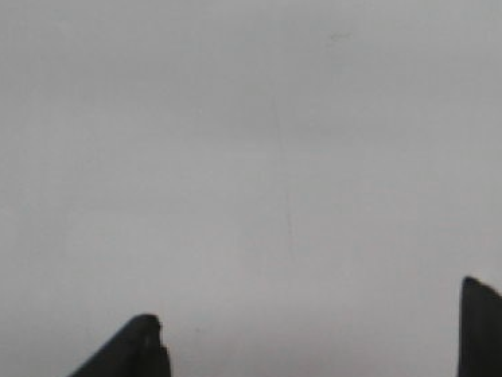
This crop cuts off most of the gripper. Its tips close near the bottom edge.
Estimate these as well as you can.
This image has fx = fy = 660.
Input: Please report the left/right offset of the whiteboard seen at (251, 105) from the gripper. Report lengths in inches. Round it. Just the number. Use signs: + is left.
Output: 1
